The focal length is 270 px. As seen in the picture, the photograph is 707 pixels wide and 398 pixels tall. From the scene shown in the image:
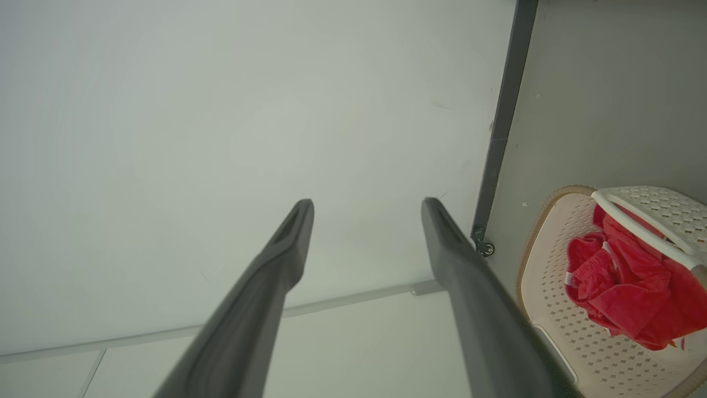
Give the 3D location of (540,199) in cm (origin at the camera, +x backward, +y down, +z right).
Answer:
(-56.7, 0.7, 39.0)

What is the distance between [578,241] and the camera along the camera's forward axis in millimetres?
418

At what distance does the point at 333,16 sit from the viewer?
451 millimetres

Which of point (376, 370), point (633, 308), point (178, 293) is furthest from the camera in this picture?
point (178, 293)

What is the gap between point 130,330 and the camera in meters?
0.865

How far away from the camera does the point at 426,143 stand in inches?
25.57

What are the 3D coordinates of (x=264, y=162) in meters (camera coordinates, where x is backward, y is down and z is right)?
(-0.597, -0.075, -0.191)

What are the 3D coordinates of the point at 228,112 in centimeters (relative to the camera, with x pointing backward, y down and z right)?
(-51.6, -15.8, -23.2)

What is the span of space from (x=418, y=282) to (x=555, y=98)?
62.7 centimetres

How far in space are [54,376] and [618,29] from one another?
1.437m

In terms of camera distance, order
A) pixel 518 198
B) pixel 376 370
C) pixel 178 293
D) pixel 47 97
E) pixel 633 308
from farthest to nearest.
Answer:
pixel 178 293 → pixel 376 370 → pixel 518 198 → pixel 47 97 → pixel 633 308

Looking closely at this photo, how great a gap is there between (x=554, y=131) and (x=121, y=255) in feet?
3.288

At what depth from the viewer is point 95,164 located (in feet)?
1.717

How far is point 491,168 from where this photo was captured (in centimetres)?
71.0

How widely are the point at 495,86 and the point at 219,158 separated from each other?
606 mm

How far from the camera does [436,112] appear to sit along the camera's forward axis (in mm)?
603

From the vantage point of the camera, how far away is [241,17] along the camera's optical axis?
1.396ft

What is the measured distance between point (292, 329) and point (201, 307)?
0.309 m

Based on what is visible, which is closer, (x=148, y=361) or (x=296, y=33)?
(x=296, y=33)

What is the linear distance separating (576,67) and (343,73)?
387mm

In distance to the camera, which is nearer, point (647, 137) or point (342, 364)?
point (647, 137)

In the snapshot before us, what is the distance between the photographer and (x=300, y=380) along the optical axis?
0.714 m
